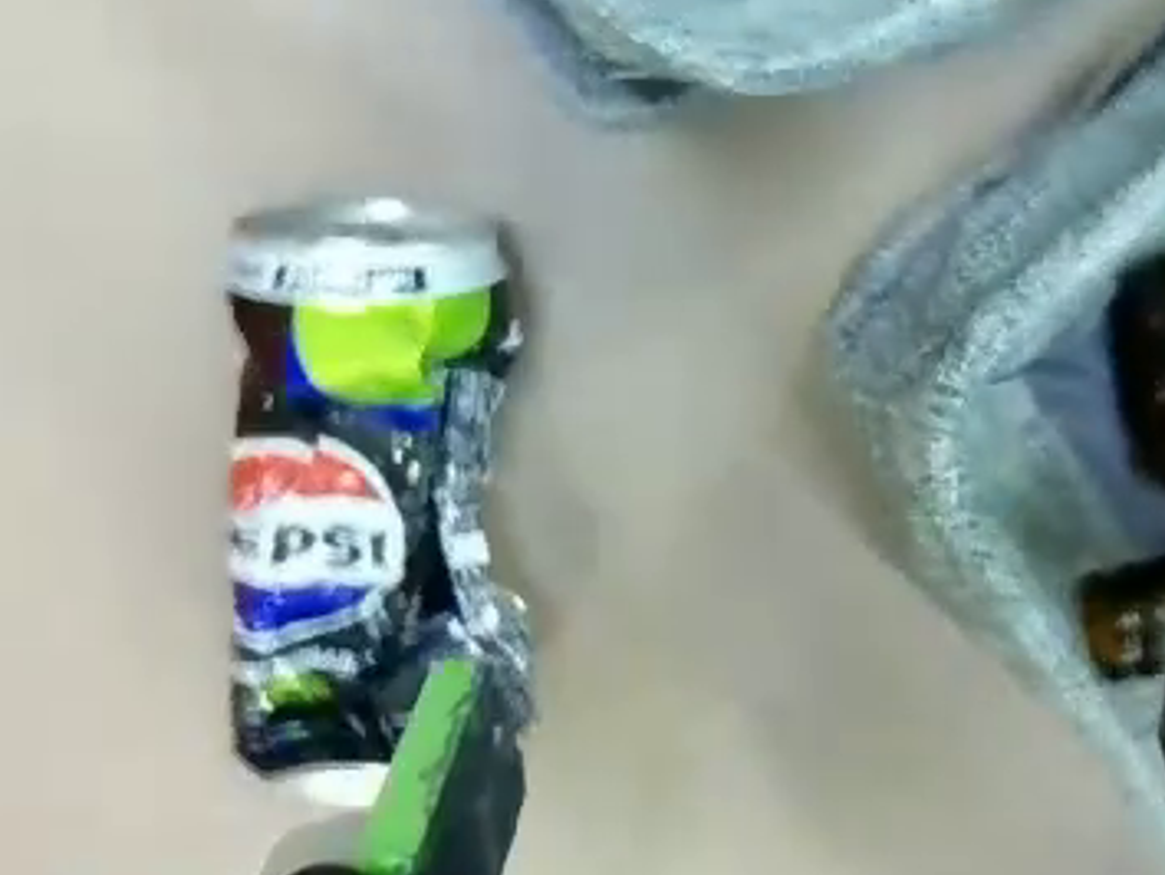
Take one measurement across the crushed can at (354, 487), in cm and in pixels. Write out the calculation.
Actual size: about 5.3 cm
Endpoints: (227, 489), (484, 486)
Apparent size = sqrt((484 - 227)^2 + (489 - 486)^2) = 257 px
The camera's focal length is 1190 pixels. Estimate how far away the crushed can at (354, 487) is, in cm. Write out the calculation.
Distance from the camera = focal length * actual size / apparent size = 1190 * 5.3 / 257 = 24.5 cm
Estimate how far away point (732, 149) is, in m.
0.253
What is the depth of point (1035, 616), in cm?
18.2
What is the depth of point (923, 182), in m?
0.254
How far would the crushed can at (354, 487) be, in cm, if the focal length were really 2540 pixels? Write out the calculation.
Distance from the camera = focal length * actual size / apparent size = 2540 * 5.3 / 257 = 52.4 cm
